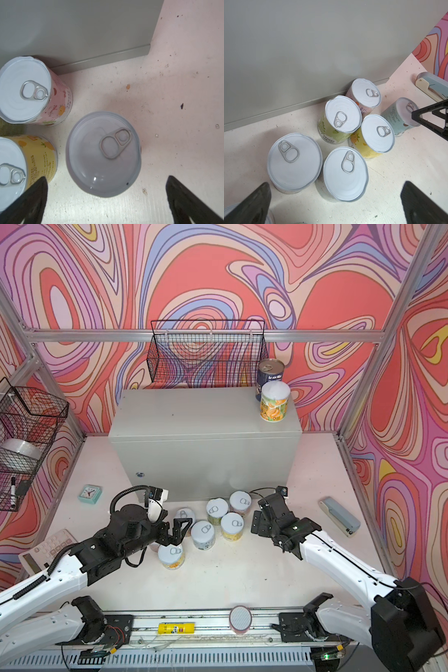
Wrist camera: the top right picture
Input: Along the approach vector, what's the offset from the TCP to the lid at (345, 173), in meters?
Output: 0.086 m.
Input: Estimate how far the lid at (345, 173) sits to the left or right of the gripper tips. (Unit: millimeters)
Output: Probably 16 mm to the right.
